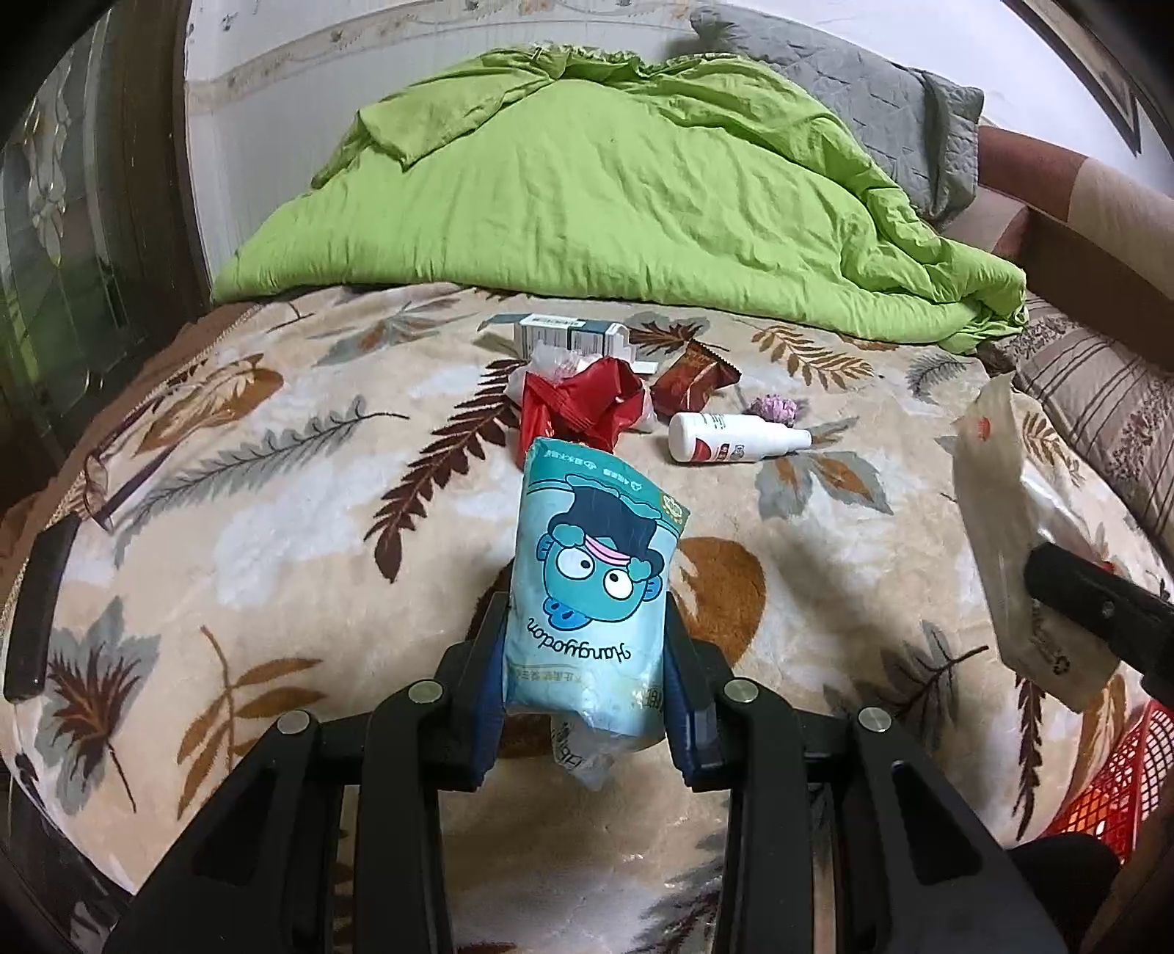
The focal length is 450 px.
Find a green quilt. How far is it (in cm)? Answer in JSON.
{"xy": [556, 170], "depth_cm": 46.8}
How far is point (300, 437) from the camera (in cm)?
27.2
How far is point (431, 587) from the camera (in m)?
0.190
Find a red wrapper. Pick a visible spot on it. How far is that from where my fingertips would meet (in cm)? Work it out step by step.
Where the fingertips would meet: pixel (583, 606), depth ≈ 13.1 cm
Red wrapper: pixel (593, 405), depth ≈ 25.8 cm
Forward = object depth - fingertip depth = 25.8 - 13.1 = 12.7 cm
Right of the fingertips ≈ 0.5 cm
Down from the fingertips ≈ -8.3 cm
Total distance = √(forward² + right² + down²) = √(12.7² + 0.5² + (-8.3)²) = 15.2 cm
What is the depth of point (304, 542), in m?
0.201
